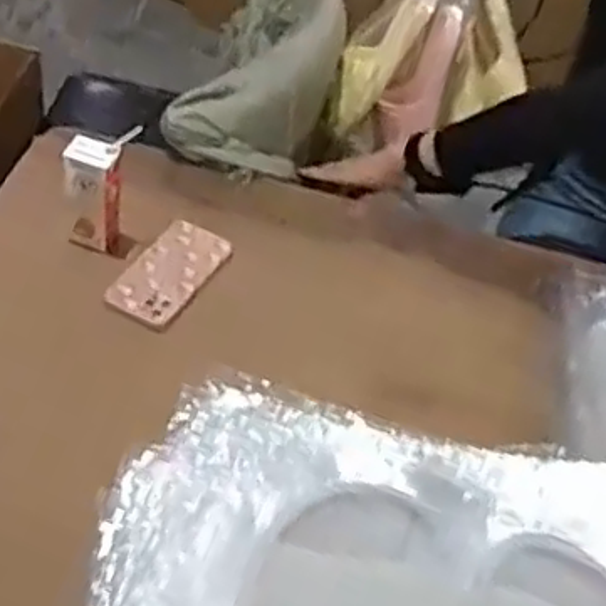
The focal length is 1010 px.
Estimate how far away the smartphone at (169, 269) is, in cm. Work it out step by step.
Opposite edges: (208, 230), (128, 318)
True size across the line of sight ≈ 14.0 cm
Size in pixels = √((208 − 128)² + (318 − 230)²) = 119 px
Distance = focal length × true size / size in pixels = 1010 × 14.0 / 119 = 118.8 cm
